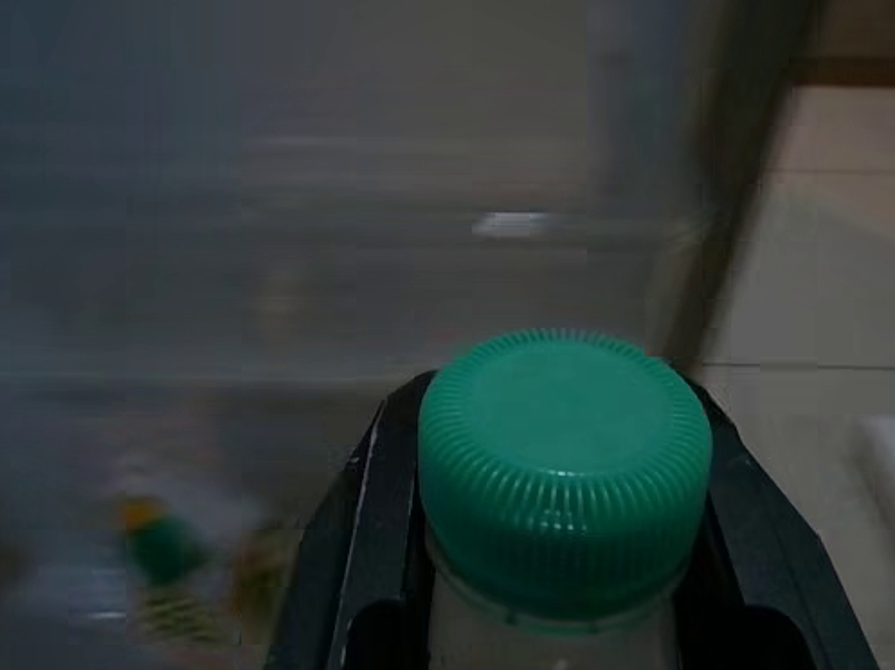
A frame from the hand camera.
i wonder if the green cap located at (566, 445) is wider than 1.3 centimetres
Yes

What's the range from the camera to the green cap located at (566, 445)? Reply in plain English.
6.6 centimetres.

